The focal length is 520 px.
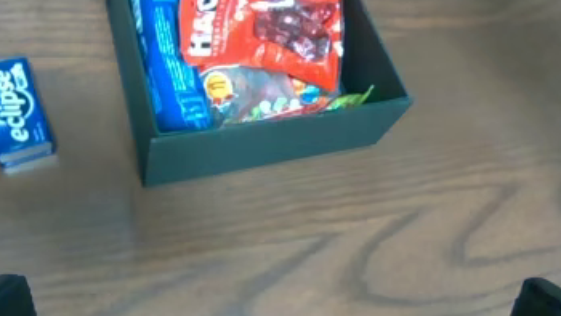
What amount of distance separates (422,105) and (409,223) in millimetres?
127

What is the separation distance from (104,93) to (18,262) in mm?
145

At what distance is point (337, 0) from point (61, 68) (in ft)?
0.799

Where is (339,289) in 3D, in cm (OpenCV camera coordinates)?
(4.4, 9.9, 40.2)

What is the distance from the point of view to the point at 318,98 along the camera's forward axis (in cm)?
44.5

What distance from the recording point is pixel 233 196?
16.19 inches

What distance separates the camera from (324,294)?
1.301ft

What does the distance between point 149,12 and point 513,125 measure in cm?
36.9

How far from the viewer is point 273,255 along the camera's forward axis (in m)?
0.399

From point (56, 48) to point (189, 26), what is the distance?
0.387 ft

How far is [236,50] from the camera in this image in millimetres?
425

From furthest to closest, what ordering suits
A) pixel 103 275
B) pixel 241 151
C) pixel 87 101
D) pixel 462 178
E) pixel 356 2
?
pixel 462 178 → pixel 356 2 → pixel 87 101 → pixel 241 151 → pixel 103 275

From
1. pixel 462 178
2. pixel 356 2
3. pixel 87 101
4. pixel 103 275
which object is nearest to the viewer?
pixel 103 275

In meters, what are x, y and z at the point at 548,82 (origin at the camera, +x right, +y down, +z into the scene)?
(0.294, -0.083, 0.570)

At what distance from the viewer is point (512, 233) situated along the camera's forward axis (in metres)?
0.468

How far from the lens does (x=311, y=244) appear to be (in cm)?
41.1

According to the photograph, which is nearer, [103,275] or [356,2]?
[103,275]

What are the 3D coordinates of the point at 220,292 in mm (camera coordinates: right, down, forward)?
(-43, 95, 376)

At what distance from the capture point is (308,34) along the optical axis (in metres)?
0.444

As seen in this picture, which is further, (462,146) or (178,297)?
(462,146)

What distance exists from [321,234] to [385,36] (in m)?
0.234

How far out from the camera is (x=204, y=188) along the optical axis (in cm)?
40.7

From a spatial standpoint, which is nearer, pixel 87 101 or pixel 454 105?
pixel 87 101
